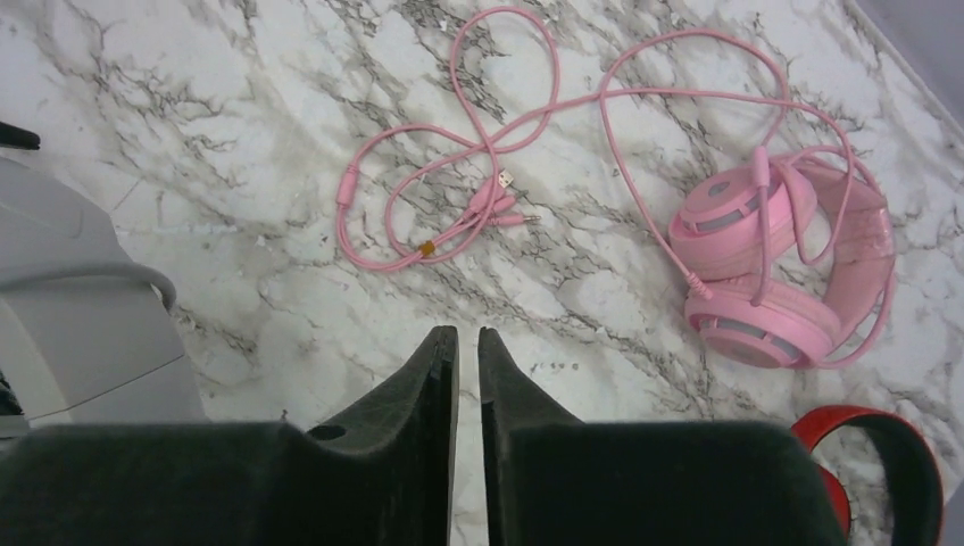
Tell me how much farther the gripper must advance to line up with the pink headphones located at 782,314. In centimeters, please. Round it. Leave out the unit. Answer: 11
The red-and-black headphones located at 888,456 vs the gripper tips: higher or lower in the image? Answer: lower
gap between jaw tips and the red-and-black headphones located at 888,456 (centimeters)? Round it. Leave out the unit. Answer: 12
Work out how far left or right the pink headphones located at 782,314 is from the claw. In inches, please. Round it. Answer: 8 to the right
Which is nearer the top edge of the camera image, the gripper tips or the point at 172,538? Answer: the gripper tips
